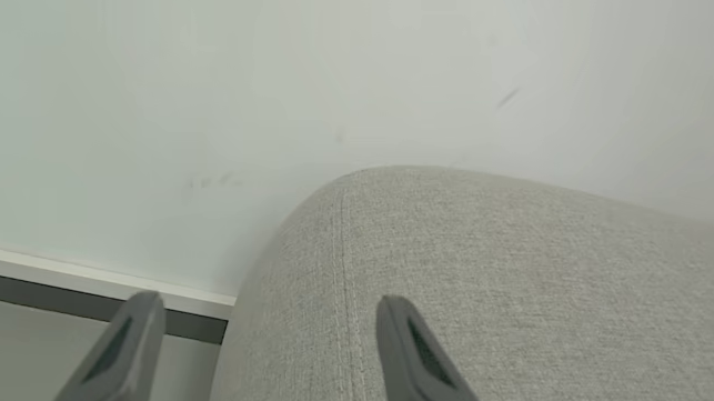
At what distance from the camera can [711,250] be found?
0.975 ft

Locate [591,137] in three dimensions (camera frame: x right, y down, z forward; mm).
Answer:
(191, -51, 491)

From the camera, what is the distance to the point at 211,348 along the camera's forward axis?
571mm

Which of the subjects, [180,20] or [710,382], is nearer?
[710,382]

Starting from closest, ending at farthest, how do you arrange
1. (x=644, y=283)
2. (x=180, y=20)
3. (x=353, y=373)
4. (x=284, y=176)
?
(x=353, y=373), (x=644, y=283), (x=180, y=20), (x=284, y=176)

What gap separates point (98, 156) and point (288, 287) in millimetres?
289

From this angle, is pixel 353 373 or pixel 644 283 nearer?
pixel 353 373

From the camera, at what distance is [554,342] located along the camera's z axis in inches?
8.21

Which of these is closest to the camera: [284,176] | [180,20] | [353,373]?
[353,373]

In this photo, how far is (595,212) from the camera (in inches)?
12.32

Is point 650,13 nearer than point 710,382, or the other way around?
point 710,382

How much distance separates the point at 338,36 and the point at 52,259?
358 millimetres

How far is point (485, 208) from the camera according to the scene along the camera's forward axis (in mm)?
291

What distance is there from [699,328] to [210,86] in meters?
0.362

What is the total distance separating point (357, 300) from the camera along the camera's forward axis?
233mm

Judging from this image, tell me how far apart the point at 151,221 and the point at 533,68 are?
35.4cm

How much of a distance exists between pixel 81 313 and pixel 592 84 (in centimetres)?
53.0

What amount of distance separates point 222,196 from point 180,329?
0.176m

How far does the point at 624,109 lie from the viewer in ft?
1.576

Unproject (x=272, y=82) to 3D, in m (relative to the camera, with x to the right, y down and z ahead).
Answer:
(-0.069, -0.094, 0.445)

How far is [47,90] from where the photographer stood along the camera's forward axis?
43.0cm

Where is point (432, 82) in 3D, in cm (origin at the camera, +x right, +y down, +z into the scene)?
(5.7, -9.2, 45.6)

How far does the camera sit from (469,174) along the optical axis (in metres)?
0.344
